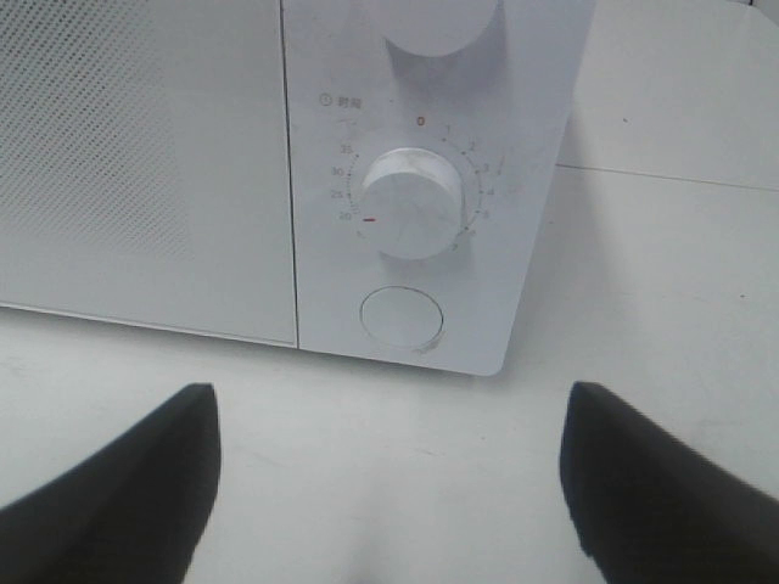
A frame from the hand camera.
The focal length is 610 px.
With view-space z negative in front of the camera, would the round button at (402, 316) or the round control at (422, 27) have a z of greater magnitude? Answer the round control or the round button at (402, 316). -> The round button.
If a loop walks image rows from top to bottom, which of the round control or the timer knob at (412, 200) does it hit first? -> The round control.
